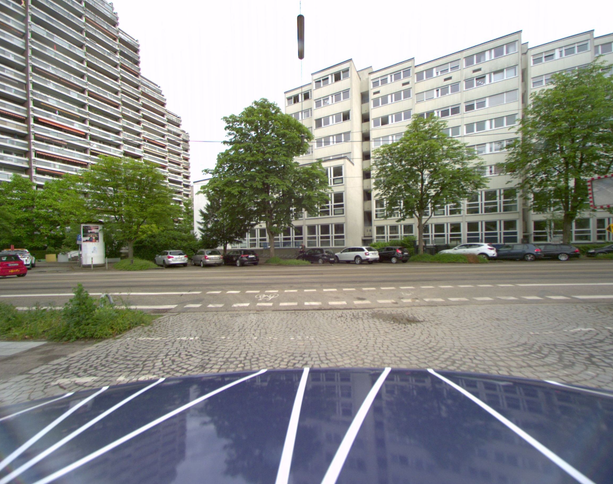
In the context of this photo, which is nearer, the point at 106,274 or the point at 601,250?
the point at 106,274

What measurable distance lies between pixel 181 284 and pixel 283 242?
19488mm

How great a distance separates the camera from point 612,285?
8951mm

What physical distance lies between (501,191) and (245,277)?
110ft

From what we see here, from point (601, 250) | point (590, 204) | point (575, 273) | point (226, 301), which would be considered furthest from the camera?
point (601, 250)

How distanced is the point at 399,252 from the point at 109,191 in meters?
25.3

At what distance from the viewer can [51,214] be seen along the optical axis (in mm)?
32892

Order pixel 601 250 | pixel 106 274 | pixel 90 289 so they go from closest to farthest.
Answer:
pixel 90 289 → pixel 106 274 → pixel 601 250

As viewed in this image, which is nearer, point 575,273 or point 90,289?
point 90,289

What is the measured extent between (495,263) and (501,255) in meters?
2.81

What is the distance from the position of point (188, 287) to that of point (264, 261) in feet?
50.7

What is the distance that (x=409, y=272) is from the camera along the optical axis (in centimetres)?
1418

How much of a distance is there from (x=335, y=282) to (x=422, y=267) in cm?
931

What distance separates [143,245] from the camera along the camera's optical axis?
26163mm

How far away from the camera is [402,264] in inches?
768

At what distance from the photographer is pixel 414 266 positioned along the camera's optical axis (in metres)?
18.5

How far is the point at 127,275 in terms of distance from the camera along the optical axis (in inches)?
636

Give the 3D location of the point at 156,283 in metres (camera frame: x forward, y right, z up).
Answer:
(11.79, -7.36, -2.07)

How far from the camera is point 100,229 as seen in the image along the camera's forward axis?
21.8 metres

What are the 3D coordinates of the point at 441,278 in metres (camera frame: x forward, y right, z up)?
(11.57, 6.51, -1.76)

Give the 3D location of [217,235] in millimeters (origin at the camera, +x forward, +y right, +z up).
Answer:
(27255, -10116, 758)

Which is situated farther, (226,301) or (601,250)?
(601,250)

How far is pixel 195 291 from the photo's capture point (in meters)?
9.64
